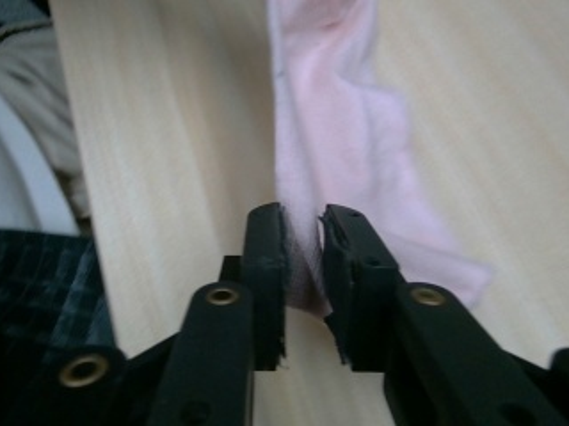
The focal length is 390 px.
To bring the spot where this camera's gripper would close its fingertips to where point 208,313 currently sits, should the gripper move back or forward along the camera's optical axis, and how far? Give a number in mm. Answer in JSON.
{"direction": "back", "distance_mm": 46}

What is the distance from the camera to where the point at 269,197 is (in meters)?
0.15

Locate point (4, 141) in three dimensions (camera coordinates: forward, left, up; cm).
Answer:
(19.6, 14.8, 3.8)

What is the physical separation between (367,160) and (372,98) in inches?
1.32

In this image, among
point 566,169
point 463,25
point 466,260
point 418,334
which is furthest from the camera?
point 463,25

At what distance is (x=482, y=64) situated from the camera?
18.3 centimetres

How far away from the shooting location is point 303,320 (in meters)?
0.13

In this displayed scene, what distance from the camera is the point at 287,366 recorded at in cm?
13.1

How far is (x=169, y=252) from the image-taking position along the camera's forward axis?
5.62 inches

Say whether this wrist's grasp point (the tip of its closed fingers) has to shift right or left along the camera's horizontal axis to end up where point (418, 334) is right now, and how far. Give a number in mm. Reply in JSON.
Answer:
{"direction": "right", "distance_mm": 17}

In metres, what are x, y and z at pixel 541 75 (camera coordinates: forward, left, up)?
(0.182, -0.119, 0.064)

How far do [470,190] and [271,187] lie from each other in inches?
3.17

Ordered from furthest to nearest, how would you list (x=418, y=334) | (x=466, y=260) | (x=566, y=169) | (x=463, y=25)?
(x=463, y=25) > (x=566, y=169) > (x=466, y=260) > (x=418, y=334)

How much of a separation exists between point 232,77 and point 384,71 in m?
0.07

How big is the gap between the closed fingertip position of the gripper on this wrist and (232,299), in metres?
0.04

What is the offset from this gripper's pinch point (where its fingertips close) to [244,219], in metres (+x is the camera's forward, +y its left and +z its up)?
(0.036, 0.020, 0.006)

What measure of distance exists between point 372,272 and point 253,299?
0.078 feet

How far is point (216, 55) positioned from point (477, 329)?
0.16 m

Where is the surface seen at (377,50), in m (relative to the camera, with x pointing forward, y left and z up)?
(0.182, -0.043, 0.076)

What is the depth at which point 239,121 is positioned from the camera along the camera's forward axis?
16.4 centimetres

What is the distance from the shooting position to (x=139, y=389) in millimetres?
59

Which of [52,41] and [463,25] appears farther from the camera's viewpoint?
[52,41]

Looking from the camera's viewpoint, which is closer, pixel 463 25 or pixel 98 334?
pixel 98 334

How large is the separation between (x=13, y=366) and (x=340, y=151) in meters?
0.15

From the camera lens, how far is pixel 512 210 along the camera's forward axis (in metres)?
0.16

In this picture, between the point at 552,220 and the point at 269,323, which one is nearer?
the point at 269,323

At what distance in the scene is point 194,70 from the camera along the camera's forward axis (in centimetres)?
17.3
